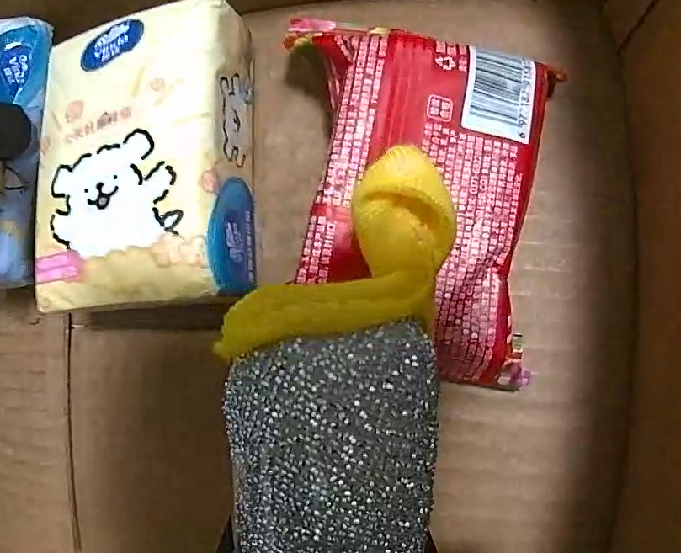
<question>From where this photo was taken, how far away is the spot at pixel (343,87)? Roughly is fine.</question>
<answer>5 in</answer>
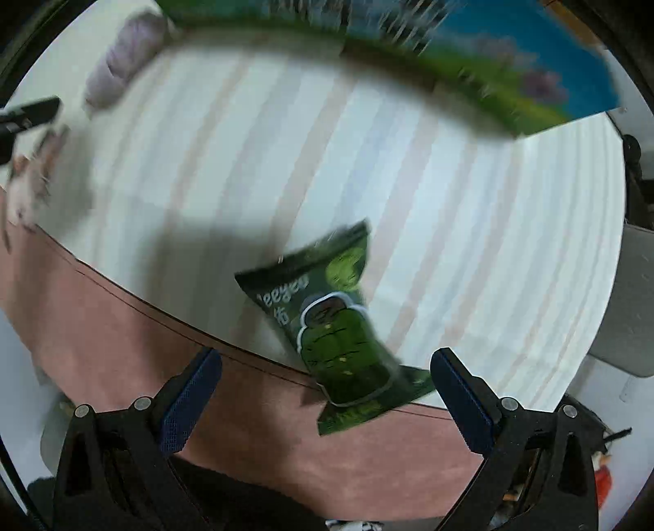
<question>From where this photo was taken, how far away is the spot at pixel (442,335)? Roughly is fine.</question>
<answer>6 in</answer>
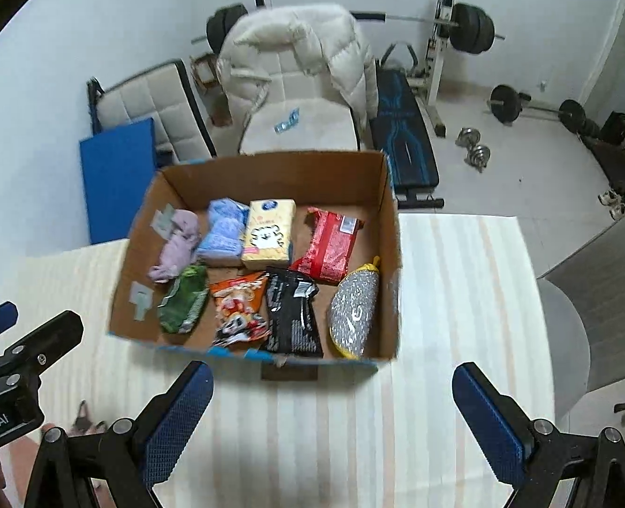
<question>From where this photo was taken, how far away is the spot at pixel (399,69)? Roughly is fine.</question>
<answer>56 in</answer>
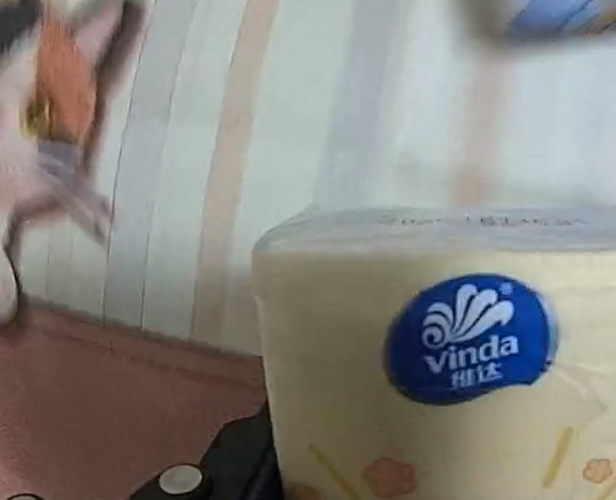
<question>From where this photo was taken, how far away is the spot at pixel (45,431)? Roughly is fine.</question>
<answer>8 in</answer>
